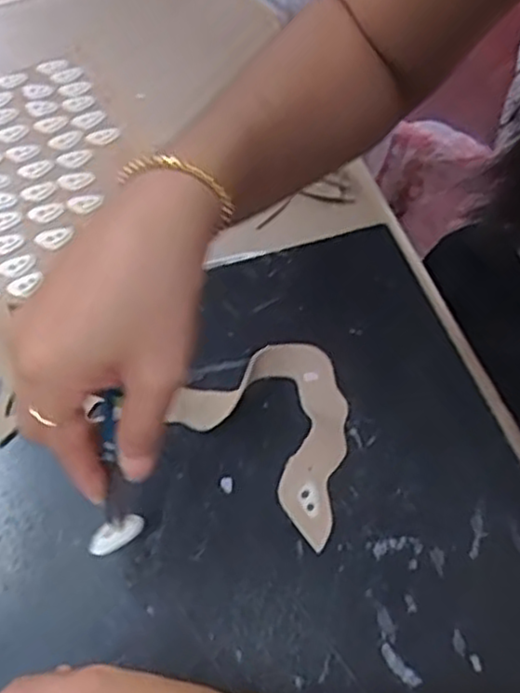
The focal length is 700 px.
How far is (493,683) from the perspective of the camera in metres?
0.311

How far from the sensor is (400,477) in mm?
363

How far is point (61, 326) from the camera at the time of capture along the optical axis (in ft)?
0.852

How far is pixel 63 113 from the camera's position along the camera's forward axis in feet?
1.818

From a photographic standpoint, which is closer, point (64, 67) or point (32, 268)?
point (32, 268)

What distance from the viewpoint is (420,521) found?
35.1cm

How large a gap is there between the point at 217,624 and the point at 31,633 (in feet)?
0.289

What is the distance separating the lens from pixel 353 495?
35.8 cm

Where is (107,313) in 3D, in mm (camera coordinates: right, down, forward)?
(-57, -12, 259)

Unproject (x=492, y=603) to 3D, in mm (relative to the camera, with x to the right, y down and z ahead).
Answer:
(106, 119, 330)

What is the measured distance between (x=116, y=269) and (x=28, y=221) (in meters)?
0.261

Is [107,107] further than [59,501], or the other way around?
[107,107]

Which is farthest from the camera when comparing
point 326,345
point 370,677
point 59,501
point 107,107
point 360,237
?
point 107,107

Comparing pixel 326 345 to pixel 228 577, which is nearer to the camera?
pixel 228 577

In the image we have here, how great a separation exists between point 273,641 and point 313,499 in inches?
2.84

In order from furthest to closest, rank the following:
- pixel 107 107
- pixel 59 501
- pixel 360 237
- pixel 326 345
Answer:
pixel 107 107 → pixel 360 237 → pixel 326 345 → pixel 59 501

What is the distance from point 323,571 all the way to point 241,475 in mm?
63

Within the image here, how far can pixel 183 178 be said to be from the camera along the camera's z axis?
0.905ft

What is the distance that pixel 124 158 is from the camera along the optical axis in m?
0.524

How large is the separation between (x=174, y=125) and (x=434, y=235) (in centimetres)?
69.2

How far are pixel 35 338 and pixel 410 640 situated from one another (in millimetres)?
214

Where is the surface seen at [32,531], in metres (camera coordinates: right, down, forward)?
(-0.117, 0.095, 0.346)

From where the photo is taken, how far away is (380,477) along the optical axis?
1.191 ft
